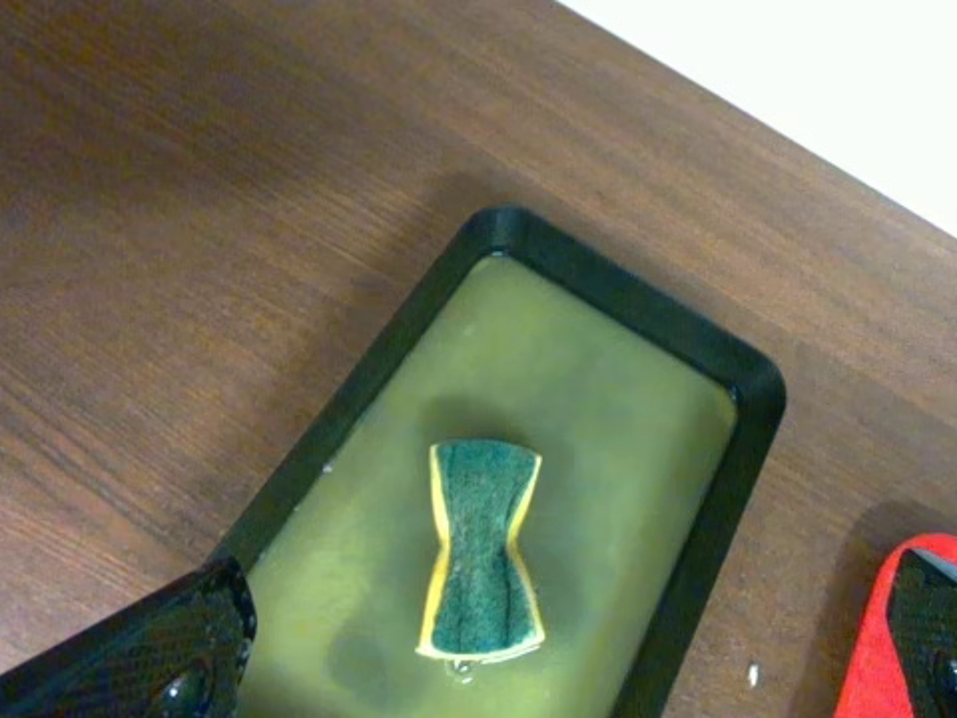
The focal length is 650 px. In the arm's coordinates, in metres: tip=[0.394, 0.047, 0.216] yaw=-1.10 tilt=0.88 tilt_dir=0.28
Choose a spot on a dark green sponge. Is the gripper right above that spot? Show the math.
Dark green sponge: at (483, 627)
Going straight down, the gripper lands at: (464, 619)
Offset right in the picture ≈ 0.008 m
Offset up in the picture ≈ -0.003 m
Picture right, in the arm's axes = (cos(yaw), sin(yaw)) = (cos(-1.10), sin(-1.10)) = (0.454, -0.891)
Picture up, in the arm's axes = (-sin(yaw), cos(yaw)) = (0.891, 0.454)
Move = offset right * picture right + offset up * picture up = 0.008 * (0.454, -0.891) + (-0.003) * (0.891, 0.454) = (0.001, -0.008) m
New position = tip + move = (0.394, 0.047) + (0.001, -0.008) = (0.395, 0.039) m
Distance to move = sqrt(0.001^2 + (-0.008)^2) = 0.008 m
Lined up (within 0.02 m)? 0.008 < 0.02, so yes
